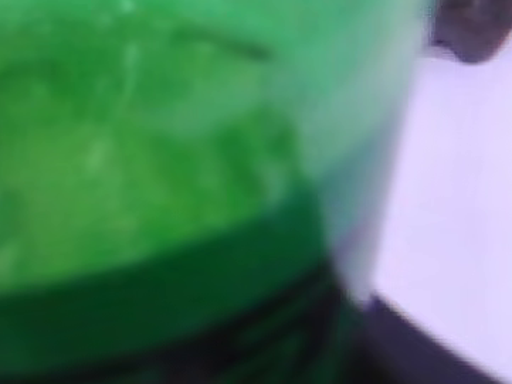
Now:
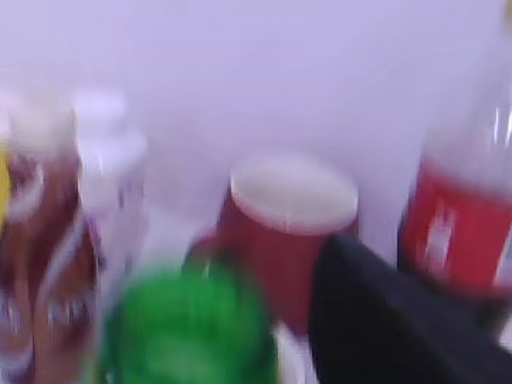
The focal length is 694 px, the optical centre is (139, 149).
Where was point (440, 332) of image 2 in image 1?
on the gripper
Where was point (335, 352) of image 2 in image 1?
on the gripper
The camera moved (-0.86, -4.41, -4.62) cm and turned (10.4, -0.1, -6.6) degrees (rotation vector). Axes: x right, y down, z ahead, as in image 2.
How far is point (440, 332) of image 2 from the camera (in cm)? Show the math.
Match in image 1: it moves with the camera, so can't triangulate
Depth by eye ≈ 8.8 cm
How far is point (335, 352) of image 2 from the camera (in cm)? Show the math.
Match in image 1: it moves with the camera, so can't triangulate
Depth by eye ≈ 11.1 cm
